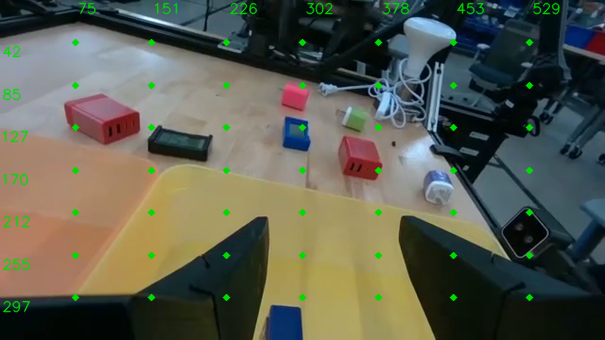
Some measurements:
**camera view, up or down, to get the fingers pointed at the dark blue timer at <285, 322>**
down

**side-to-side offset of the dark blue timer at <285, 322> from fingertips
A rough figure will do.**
2 cm left

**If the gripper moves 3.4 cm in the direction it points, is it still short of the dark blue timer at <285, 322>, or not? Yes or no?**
no

